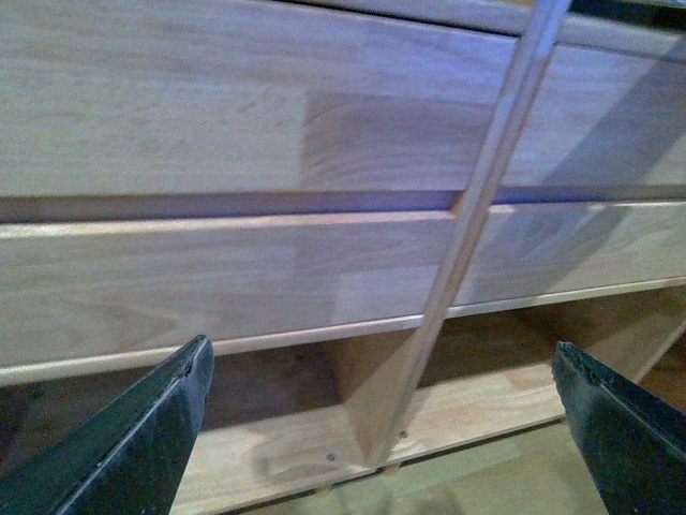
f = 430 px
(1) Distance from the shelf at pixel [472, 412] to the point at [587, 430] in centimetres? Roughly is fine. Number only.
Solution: 86
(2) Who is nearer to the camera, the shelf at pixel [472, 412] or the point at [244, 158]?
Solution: point at [244, 158]
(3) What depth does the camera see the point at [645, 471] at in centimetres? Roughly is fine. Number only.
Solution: 7
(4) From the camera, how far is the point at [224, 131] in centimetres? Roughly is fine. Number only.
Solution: 29
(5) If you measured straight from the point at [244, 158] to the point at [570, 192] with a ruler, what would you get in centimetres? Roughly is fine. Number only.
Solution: 37
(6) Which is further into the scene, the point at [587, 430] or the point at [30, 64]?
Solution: point at [30, 64]
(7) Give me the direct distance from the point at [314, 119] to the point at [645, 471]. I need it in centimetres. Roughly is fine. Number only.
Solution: 28
